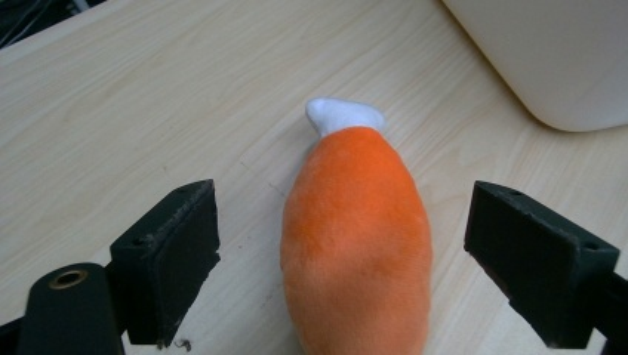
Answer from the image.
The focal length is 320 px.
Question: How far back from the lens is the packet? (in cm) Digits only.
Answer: not in this picture

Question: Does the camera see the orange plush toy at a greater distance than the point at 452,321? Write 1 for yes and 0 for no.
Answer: 0

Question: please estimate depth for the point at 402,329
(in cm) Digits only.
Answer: 12.9

